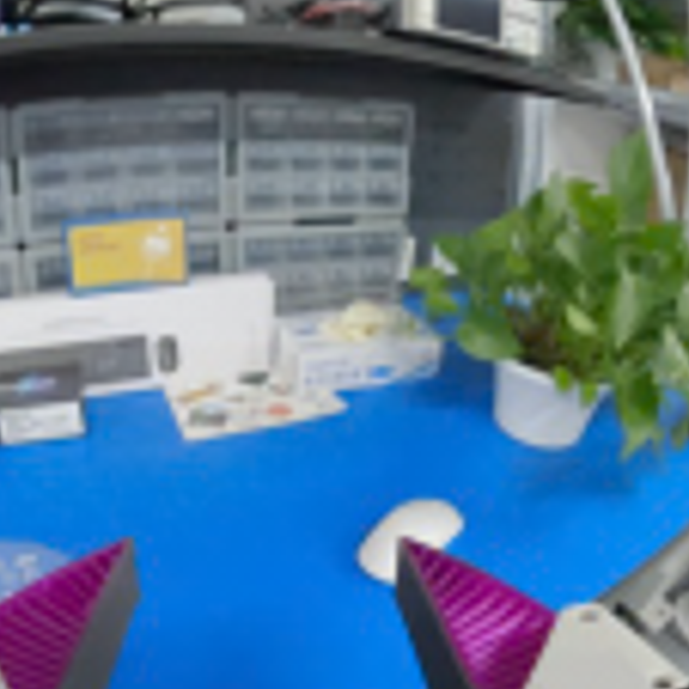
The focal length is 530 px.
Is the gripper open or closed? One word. Open
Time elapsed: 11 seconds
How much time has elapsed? 11 seconds have elapsed.
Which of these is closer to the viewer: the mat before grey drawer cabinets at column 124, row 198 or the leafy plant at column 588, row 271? the leafy plant
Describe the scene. A gripper with ridged magenta-lined fingers reaches over a bright blue work surface with a white mouse on it. Boxes and clear-fronted drawer cabinets stand at the back under a dark shelf. A leafy plant in a white pot is on the right.
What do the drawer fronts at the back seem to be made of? Clear plastic
